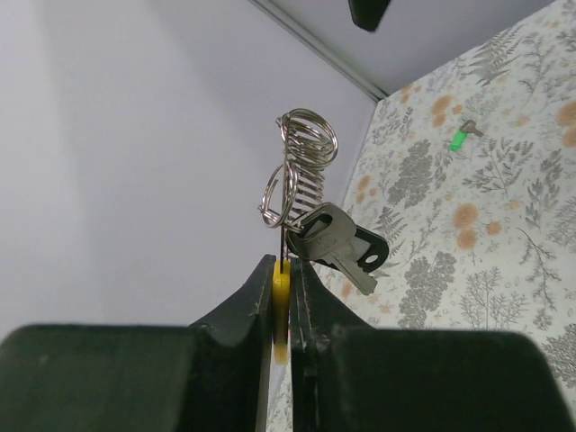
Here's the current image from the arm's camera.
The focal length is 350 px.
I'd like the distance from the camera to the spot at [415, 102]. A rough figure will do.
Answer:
~0.76 m.
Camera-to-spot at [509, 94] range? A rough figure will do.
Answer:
~0.54 m.
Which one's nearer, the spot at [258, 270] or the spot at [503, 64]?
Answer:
The spot at [258, 270].
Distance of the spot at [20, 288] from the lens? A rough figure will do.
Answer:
~0.55 m.
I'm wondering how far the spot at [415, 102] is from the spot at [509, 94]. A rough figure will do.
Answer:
~0.24 m.
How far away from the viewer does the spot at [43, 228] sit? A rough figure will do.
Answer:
~0.57 m.
